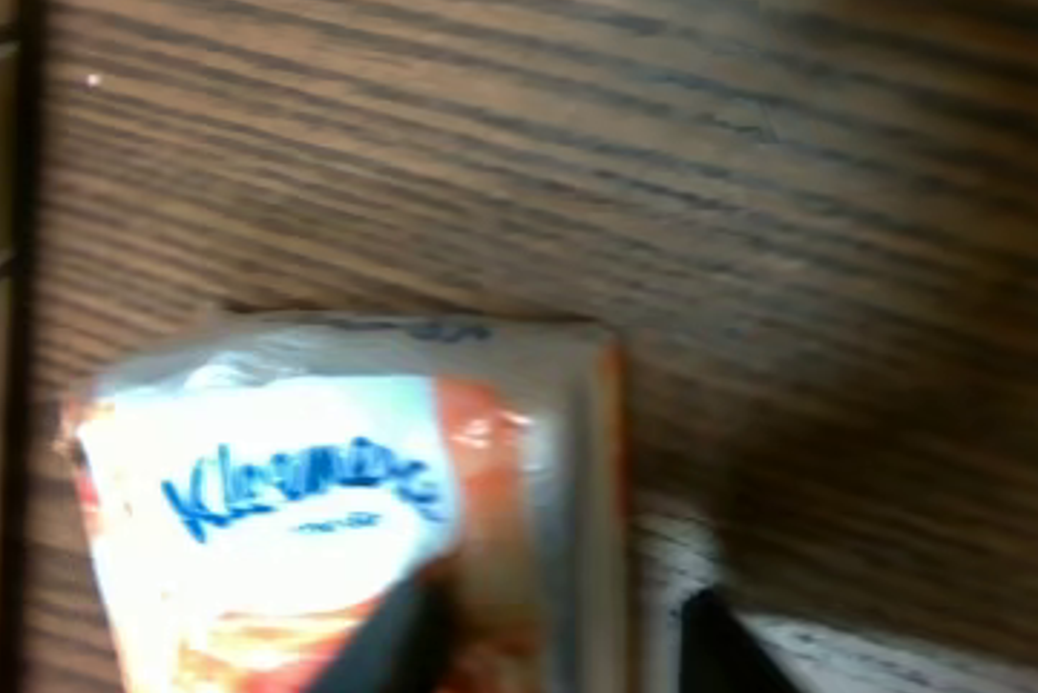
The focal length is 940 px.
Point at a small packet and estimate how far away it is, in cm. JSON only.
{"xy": [329, 452], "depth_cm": 8.9}
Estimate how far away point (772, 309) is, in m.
0.091
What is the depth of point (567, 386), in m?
0.088
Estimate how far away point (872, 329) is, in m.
0.088
